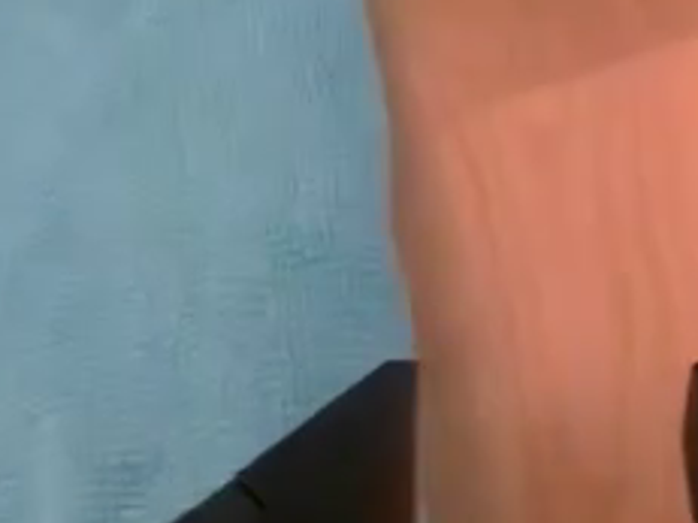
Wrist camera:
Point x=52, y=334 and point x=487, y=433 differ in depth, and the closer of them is point x=487, y=433.
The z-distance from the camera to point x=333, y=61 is 6.5 in.
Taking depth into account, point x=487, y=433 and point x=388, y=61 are 2.6 in apart.
